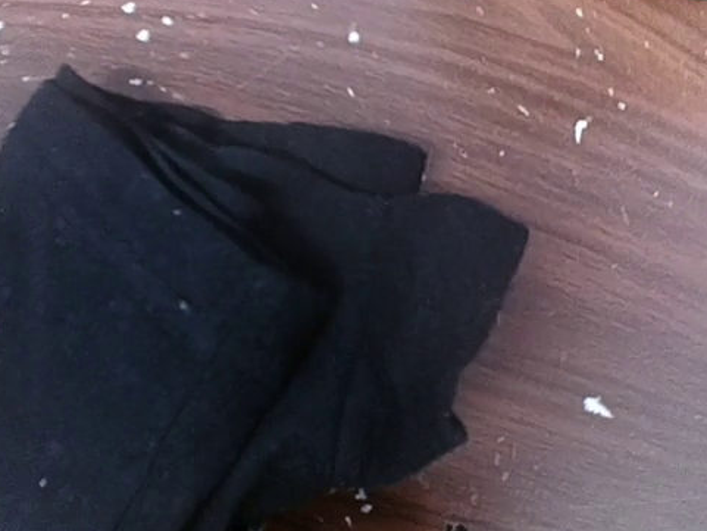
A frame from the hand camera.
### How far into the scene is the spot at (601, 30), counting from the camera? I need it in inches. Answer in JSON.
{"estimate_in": 4.8}

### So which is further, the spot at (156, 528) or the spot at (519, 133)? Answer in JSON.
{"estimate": "spot at (519, 133)"}

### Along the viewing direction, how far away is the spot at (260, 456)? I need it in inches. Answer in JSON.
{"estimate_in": 3.6}

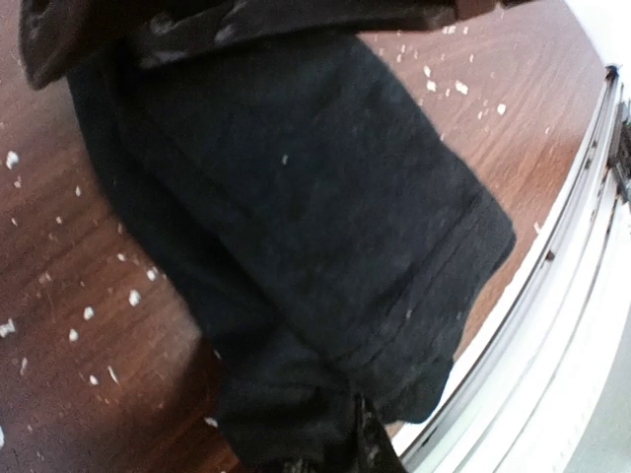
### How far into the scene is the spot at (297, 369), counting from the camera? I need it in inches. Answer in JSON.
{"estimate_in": 3.4}

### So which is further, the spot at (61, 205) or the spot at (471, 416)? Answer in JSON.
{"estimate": "spot at (471, 416)"}

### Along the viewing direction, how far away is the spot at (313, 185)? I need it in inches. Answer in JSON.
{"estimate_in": 3.8}

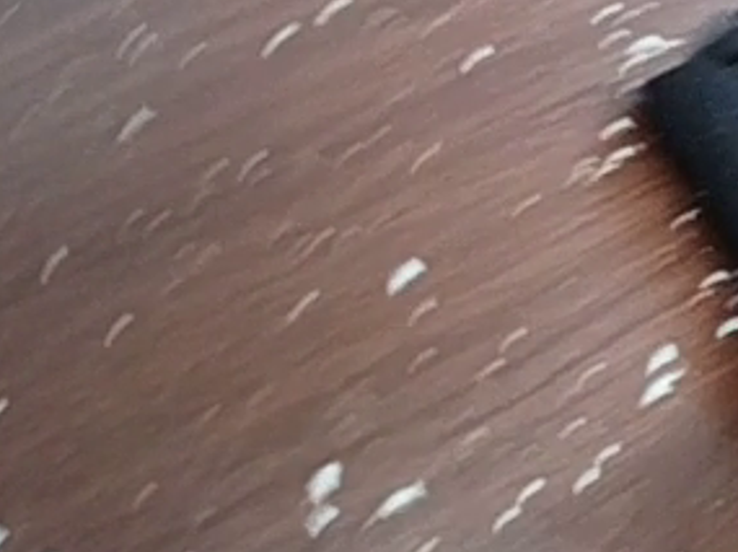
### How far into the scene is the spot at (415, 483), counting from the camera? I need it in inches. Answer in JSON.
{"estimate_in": 6.7}

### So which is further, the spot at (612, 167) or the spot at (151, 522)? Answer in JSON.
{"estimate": "spot at (612, 167)"}

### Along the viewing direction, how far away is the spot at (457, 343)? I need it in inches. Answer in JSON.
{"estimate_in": 7.4}

